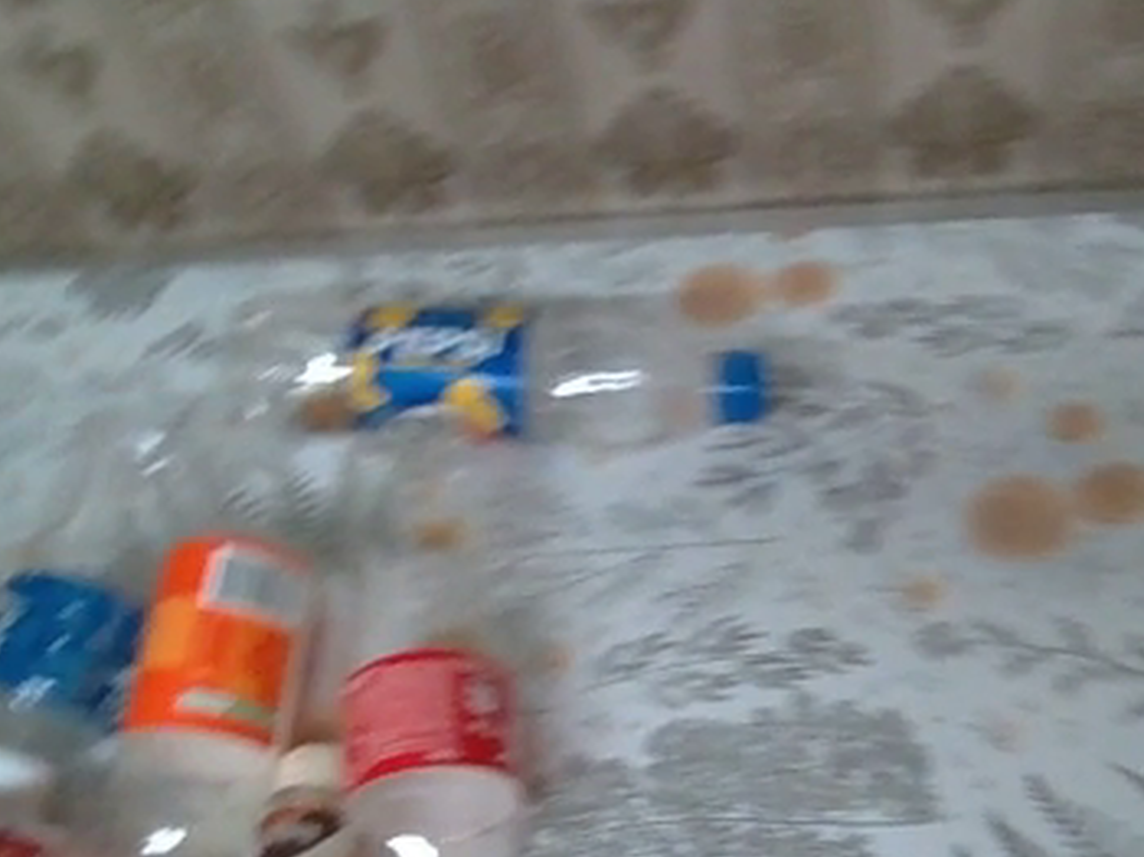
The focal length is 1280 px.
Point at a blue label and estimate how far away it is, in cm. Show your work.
Pixel: (423, 354)
Edges: (351, 369), (521, 369)
Size in pixels = 521 − 351 = 170 px
Real size ≈ 7.3 cm
Distance from the camera = focal length × real size / size in pixels = 1280 × 7.3 / 170 = 55.0 cm
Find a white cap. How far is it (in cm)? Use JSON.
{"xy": [312, 763], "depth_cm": 46.2}
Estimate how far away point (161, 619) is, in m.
0.47
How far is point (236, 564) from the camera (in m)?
0.47
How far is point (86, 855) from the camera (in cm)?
44.1
